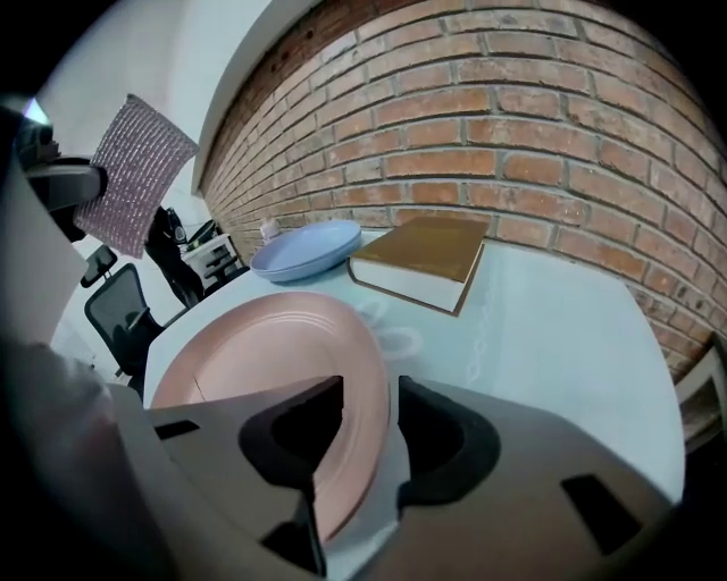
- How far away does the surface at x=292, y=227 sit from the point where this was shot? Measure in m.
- Looks like 0.704 metres.
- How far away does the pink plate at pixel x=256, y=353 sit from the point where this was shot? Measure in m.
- Looks like 0.157 metres.
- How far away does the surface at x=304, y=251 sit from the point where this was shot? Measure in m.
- Looks like 0.411 metres.
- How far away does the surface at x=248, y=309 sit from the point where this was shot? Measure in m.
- Looks like 0.184 metres.
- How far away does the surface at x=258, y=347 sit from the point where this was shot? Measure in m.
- Looks like 0.161 metres.
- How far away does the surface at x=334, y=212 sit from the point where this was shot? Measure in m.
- Looks like 0.510 metres.
